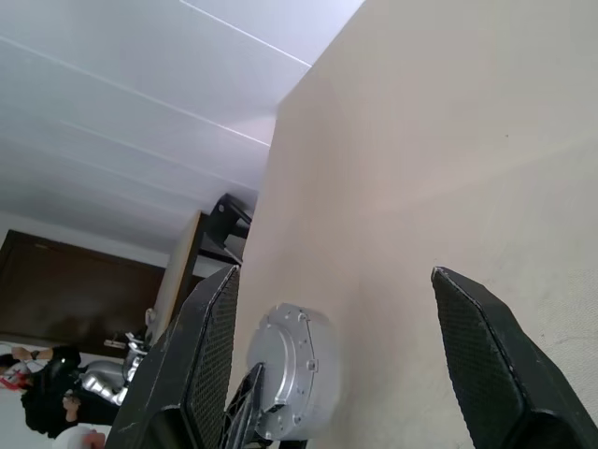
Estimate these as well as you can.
[request] What's the distance to the point at (491, 359) from the camera position in millimetres? Tell me briefly.
[reply] Roughly 73 mm from the viewpoint.
[request] quick q: the point at (482, 398) farther from cam than the point at (488, 244)? Yes or no?
[reply] no
[request] If you stretched a string from the point at (488, 244) straight to the point at (501, 378), how long would it be in millimetres? Answer in a sentence.
[reply] They're about 204 mm apart.
